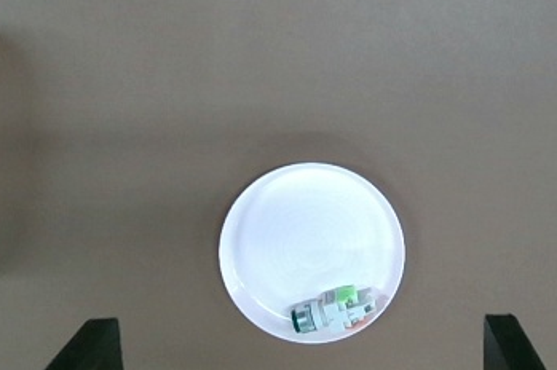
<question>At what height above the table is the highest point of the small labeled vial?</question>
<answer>It reaches 3.5 cm.</answer>
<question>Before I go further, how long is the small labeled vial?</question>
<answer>Best guess, 8.2 cm.</answer>
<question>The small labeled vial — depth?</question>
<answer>60.4 cm, roughly.</answer>
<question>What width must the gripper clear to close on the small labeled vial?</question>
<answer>I'd estimate 4.0 cm.</answer>
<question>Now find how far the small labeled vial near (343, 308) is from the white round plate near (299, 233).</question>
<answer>Just about 8.5 cm.</answer>
